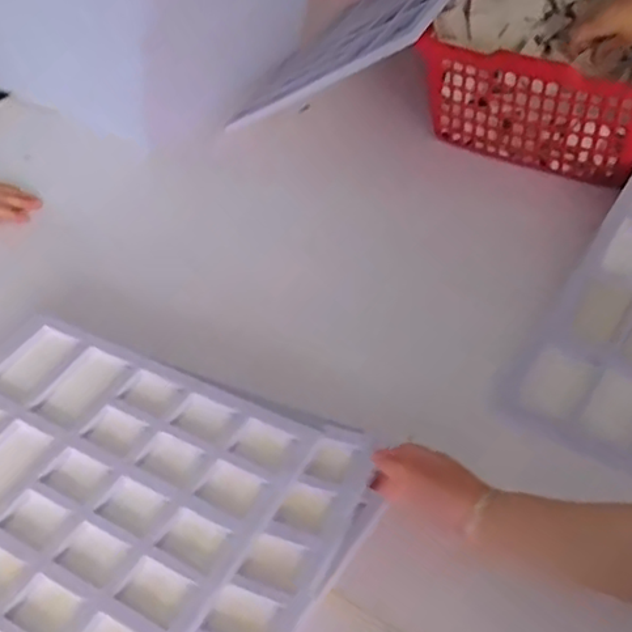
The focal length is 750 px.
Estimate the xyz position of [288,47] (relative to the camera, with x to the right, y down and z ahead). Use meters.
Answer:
(-0.042, -0.405, 1.166)

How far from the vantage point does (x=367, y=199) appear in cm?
119.8

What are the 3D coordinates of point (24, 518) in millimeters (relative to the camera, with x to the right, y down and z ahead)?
(-246, 171, 622)

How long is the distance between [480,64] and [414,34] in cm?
10.0

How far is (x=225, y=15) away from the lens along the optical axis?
111.2 centimetres

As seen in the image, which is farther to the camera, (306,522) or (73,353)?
(73,353)

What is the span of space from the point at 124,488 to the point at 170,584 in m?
0.099

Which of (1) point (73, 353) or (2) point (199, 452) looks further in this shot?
(1) point (73, 353)

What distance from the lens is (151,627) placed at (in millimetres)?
552

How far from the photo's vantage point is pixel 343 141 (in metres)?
1.144

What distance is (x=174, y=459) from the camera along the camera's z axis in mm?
653

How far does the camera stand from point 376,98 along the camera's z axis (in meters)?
1.069

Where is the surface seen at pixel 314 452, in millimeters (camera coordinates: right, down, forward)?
(-1, 120, 655)

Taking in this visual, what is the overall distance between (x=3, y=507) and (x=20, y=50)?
2.594ft

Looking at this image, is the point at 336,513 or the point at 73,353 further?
the point at 73,353

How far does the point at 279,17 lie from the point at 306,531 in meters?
0.819

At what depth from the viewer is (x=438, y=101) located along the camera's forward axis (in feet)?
3.391

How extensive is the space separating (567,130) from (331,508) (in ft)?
1.902

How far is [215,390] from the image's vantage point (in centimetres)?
70.0

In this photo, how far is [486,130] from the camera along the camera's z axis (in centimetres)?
102.0

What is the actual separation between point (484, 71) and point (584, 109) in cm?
12.9
